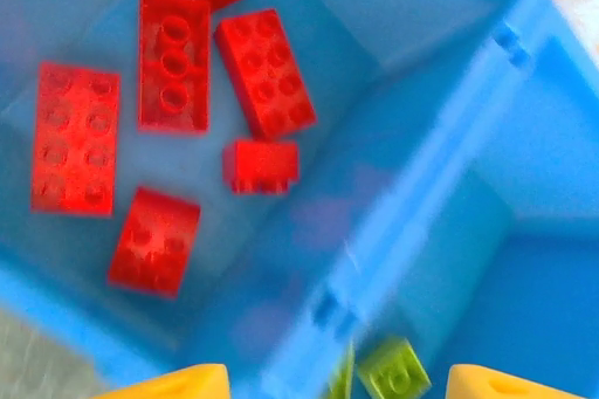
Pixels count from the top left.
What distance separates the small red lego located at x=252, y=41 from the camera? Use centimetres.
roughly 23.5 centimeters
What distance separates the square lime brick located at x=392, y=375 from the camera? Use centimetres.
roughly 26.9 centimeters
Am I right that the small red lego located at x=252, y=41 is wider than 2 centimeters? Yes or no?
yes
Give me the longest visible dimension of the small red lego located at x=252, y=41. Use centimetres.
roughly 6.2 centimeters
